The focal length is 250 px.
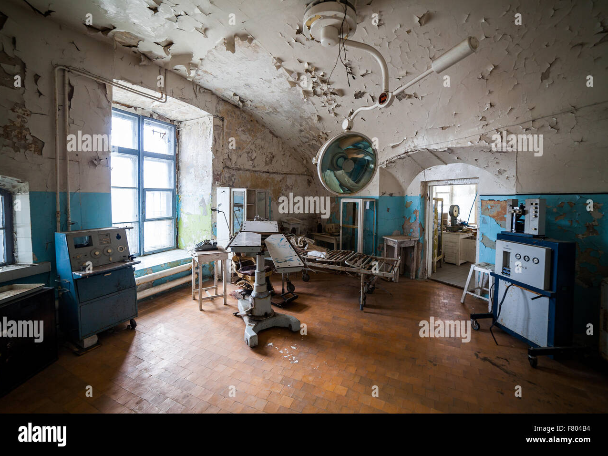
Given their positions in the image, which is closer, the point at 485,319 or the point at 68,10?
the point at 68,10

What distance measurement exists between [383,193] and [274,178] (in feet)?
9.44

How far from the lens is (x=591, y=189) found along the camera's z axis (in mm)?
3194

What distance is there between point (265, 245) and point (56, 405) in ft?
8.09

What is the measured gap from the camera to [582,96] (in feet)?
9.91

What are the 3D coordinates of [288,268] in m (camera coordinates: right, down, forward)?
(-0.18, 0.49, 3.06)

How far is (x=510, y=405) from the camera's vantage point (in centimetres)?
230

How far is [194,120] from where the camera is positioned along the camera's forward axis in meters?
5.67

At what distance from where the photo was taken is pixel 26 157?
303 centimetres

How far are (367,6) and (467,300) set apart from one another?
16.1ft

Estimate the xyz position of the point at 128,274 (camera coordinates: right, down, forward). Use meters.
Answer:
(-2.43, 0.64, 3.51)

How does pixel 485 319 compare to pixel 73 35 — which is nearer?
pixel 73 35

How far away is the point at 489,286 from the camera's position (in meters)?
4.54

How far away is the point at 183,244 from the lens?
19.4ft

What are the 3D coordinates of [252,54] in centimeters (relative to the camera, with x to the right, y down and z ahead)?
(-82, -280, 410)

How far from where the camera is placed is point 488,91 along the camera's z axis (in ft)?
11.5

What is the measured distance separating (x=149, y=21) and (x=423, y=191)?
575 centimetres

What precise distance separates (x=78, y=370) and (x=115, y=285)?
39.5 inches

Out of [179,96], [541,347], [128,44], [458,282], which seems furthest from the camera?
[458,282]

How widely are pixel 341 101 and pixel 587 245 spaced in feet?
13.7

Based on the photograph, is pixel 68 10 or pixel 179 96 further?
pixel 179 96

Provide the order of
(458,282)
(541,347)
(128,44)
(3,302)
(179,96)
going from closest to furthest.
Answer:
(3,302), (541,347), (128,44), (179,96), (458,282)
